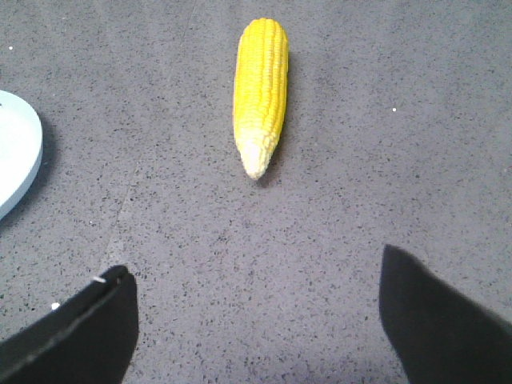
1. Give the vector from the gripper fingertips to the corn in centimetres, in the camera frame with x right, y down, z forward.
(0.5, -13.8, 23.4)
